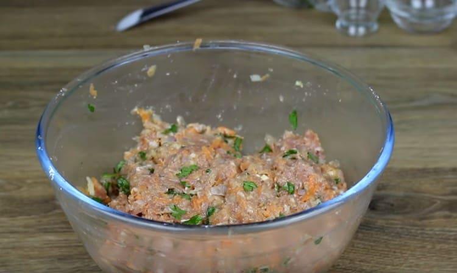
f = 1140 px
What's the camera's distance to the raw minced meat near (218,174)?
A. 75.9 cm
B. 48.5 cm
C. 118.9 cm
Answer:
A.
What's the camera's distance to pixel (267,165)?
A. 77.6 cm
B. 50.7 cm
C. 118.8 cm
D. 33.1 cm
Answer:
A.
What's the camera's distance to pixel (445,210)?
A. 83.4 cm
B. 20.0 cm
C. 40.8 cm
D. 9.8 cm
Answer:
A.
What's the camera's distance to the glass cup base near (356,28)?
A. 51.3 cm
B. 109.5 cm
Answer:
B.
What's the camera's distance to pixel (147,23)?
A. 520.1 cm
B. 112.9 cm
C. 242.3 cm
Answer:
B.
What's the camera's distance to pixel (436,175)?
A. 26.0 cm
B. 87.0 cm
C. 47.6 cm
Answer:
B.
